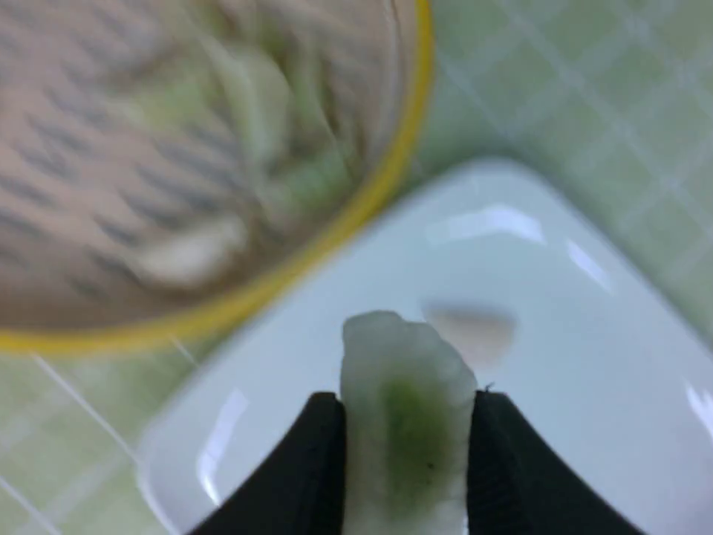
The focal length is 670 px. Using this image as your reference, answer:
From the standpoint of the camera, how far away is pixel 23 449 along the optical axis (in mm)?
309

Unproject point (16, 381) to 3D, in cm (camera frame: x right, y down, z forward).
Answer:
(-15.2, 5.1, 31.2)

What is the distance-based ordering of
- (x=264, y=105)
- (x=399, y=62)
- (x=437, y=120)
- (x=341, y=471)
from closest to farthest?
(x=341, y=471) → (x=264, y=105) → (x=399, y=62) → (x=437, y=120)

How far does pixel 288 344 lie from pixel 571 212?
15.0 cm

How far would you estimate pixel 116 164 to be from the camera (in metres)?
0.302

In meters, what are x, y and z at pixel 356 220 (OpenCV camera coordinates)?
(0.000, -0.019, 0.270)

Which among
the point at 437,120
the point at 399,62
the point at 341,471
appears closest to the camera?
the point at 341,471

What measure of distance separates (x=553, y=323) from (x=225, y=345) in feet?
0.531

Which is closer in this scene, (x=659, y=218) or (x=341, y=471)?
(x=341, y=471)

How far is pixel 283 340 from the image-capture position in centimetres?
30.7

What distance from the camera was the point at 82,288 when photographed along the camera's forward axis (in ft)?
0.940

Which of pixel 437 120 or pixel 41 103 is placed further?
pixel 437 120

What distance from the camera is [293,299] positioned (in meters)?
0.308

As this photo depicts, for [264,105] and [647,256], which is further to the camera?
[647,256]

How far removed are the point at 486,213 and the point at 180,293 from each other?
0.489ft

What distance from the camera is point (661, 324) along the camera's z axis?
13.03 inches

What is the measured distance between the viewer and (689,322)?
0.347 metres

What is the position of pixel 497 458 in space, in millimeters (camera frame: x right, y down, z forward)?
(19, 26, 90)

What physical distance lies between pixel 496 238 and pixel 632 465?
0.442 feet

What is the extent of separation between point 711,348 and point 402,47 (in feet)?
0.737

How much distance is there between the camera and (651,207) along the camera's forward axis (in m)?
0.350

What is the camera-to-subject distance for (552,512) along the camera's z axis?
3.00 inches

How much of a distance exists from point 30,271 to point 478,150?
215 millimetres
